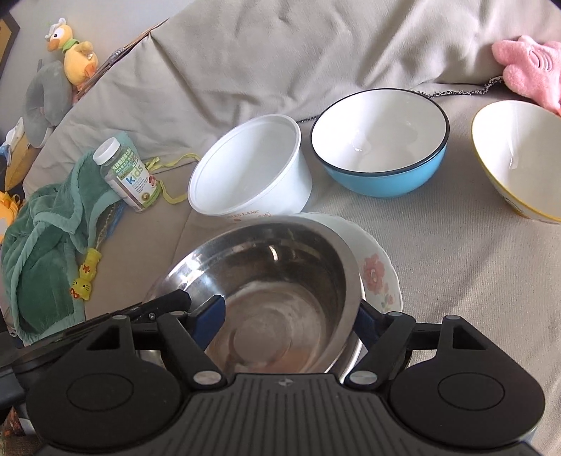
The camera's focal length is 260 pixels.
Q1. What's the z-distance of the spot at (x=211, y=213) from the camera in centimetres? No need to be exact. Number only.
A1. 25

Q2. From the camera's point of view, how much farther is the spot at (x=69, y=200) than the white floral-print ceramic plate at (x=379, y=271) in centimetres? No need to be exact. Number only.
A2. 29

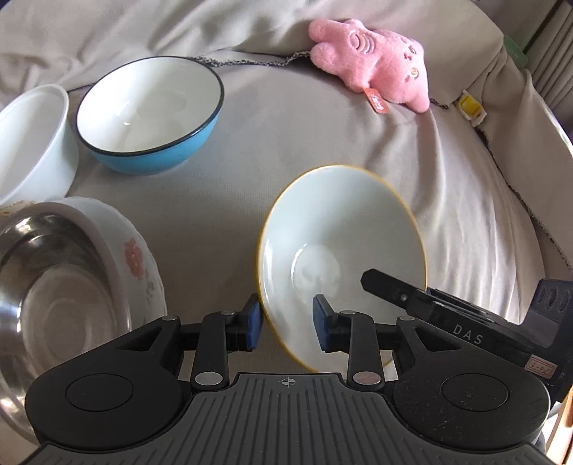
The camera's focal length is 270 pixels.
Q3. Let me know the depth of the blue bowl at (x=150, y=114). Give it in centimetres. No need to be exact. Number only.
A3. 25

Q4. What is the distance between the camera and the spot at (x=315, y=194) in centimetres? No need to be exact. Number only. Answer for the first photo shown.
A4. 30

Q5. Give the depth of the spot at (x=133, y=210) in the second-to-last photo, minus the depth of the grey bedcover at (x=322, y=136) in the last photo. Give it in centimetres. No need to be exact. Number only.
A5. 20

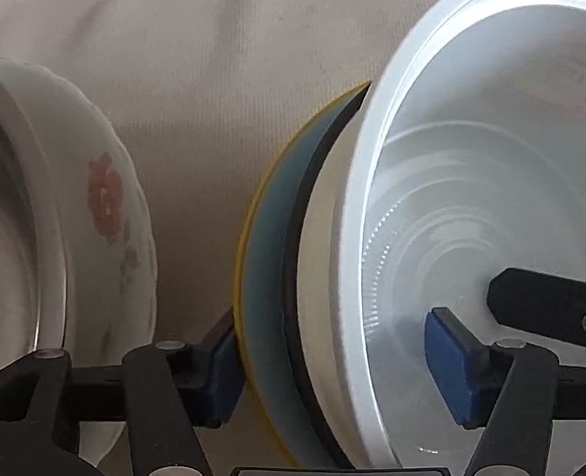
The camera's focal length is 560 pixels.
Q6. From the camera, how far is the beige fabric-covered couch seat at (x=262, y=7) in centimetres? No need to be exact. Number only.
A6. 25

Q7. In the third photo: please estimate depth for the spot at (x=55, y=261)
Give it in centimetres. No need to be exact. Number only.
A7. 14

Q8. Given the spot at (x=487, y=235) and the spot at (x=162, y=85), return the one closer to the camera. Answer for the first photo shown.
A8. spot at (x=487, y=235)

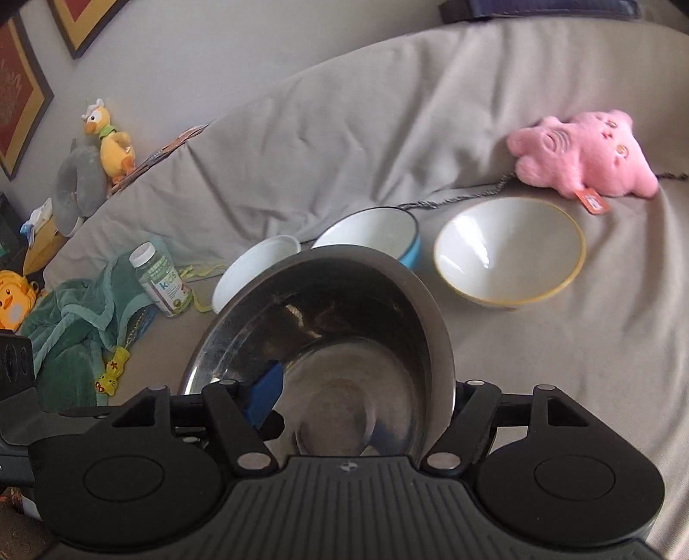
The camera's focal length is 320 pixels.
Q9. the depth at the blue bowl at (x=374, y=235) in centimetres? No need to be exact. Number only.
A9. 41

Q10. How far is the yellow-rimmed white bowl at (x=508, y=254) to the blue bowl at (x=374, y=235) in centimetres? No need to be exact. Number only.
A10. 17

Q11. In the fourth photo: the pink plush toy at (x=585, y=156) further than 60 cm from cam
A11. No

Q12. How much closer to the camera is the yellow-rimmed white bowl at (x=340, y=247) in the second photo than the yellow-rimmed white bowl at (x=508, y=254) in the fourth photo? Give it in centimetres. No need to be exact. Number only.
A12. 16

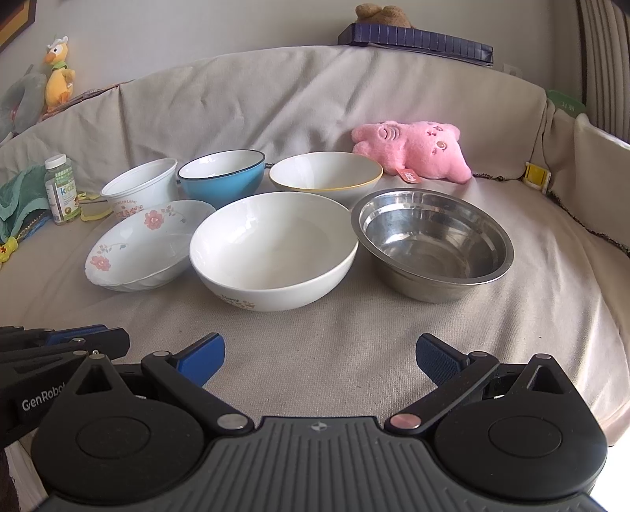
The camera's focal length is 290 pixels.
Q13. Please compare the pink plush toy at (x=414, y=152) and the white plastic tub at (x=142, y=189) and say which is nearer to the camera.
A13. white plastic tub

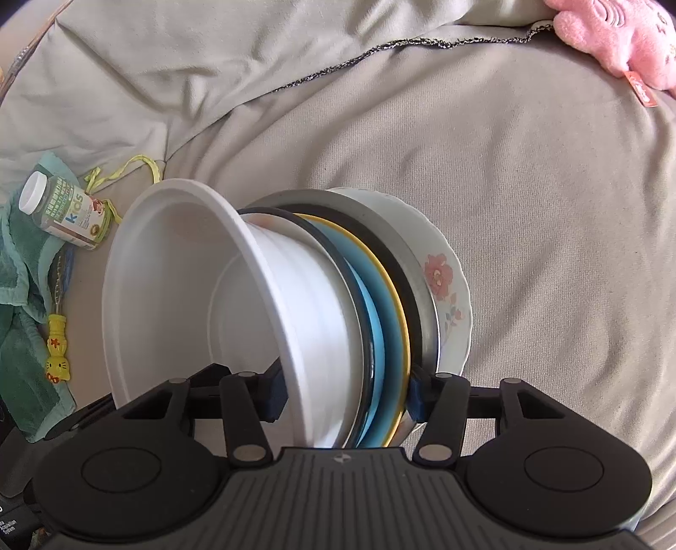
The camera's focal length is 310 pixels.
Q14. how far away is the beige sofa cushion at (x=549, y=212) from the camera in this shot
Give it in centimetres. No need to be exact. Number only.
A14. 21

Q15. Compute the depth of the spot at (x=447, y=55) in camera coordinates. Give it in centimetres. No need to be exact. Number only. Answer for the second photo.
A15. 42

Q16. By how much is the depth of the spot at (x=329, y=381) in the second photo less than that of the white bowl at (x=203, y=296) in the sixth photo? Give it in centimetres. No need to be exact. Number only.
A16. 9

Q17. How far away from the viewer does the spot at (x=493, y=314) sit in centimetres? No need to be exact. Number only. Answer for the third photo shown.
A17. 16

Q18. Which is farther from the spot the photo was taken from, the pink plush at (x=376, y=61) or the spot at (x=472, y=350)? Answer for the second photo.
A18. pink plush at (x=376, y=61)

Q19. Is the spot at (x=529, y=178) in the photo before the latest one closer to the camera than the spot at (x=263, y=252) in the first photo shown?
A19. No

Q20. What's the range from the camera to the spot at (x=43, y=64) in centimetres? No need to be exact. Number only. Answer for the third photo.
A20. 24

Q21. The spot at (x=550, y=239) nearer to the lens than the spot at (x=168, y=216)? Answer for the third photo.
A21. Yes

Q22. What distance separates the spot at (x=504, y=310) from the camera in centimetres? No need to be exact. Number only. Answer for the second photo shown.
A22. 31

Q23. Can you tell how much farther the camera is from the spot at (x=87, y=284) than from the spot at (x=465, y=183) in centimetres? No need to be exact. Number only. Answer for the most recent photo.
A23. 14

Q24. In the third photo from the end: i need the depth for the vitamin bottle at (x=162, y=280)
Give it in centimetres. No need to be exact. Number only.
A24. 56

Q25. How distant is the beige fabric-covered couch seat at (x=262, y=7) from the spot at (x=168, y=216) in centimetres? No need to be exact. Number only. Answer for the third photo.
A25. 11

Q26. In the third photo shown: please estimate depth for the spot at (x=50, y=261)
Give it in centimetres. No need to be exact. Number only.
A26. 14

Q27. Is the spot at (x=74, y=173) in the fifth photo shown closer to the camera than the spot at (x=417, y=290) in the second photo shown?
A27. No

